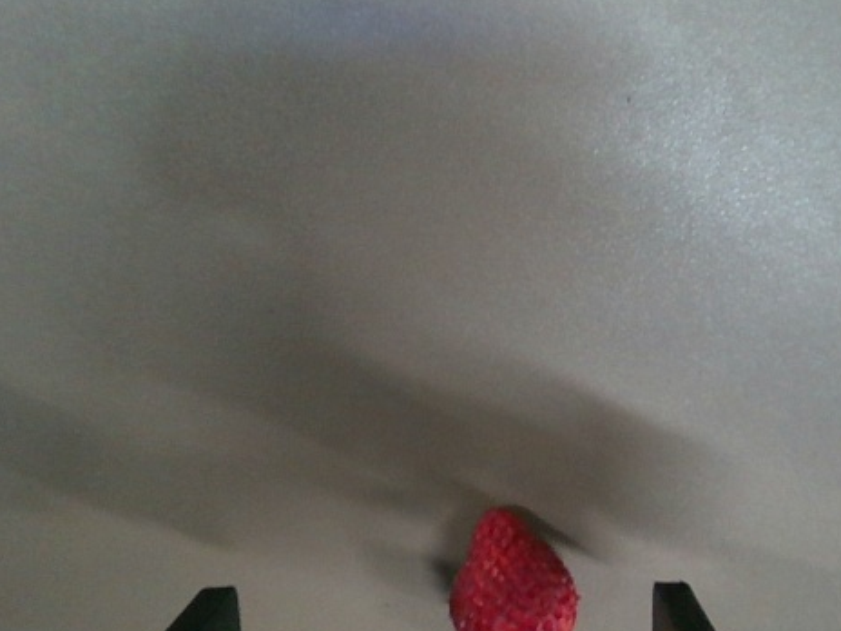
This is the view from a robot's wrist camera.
Say how far the tool tip is from the small red strawberry. Report lengths in centimeters.
1.6 centimetres
